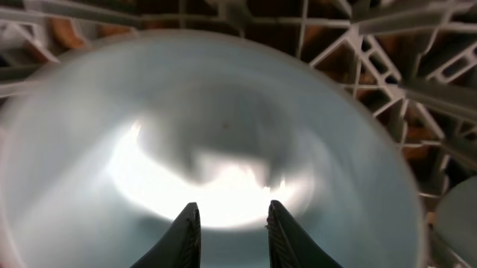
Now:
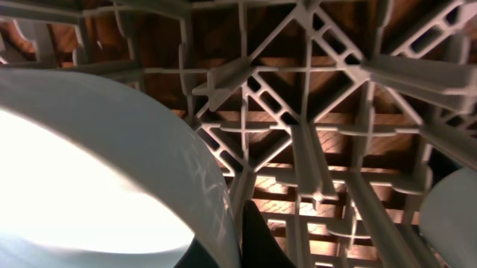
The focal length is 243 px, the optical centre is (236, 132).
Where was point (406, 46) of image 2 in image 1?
[439, 71]
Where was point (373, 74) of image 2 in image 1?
[408, 93]
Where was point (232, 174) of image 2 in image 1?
hidden
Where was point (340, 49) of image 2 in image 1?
[382, 70]
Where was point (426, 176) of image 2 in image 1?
[443, 181]
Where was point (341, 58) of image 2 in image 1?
[383, 77]
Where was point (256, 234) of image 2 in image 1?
on the gripper
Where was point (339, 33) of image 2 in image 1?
[383, 55]
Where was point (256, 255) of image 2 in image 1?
on the gripper
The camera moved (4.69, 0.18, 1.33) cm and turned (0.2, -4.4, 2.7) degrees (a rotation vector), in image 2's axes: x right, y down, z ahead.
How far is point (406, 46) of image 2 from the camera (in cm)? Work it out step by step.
Same point in image 1: (439, 71)
Lens distortion: small
Corrected for the turn = (439, 71) rotated by (-0.2, 4.4, -2.7) degrees = (469, 57)
Disparity in x = 469 − 406 = 63 px
Pixels from centre = 469 − 236 = 233 px
Depth = (focal length × move right − pixels from centre × move ahead) ÷ disparity = (243 × 4.69 − 233 × 1.33) ÷ 63 = (1139.67 − 309.89) ÷ 63 = 829.78 ÷ 63 = 13.2 cm
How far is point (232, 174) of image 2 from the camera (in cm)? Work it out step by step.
Same point in image 1: hidden, so can't triangulate
Estimated depth ≈ 17.4 cm
